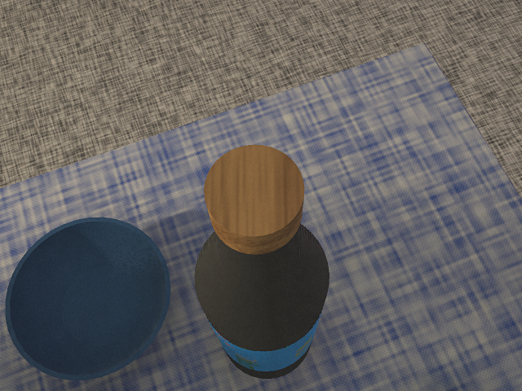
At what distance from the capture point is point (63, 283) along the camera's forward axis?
395 mm

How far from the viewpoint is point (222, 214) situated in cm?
17.1

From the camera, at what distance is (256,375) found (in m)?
0.360

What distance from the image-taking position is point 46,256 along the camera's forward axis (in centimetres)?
38.6

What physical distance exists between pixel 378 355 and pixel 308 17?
4.267 ft

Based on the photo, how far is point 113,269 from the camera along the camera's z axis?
1.317 feet

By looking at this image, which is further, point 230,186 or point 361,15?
point 361,15

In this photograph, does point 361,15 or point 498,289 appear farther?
point 361,15

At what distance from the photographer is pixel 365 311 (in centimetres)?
38.9

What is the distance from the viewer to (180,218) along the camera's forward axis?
16.51 inches

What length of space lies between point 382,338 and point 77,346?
199 mm

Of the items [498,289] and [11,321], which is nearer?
[11,321]

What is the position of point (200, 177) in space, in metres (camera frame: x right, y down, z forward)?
(-0.045, -0.014, 0.432)

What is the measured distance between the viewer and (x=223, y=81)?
4.820ft

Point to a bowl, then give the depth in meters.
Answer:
(87, 298), 0.394 meters

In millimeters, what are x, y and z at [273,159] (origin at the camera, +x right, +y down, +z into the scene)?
(4, -11, 178)

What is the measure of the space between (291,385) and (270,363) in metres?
0.073

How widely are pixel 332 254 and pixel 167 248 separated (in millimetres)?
116
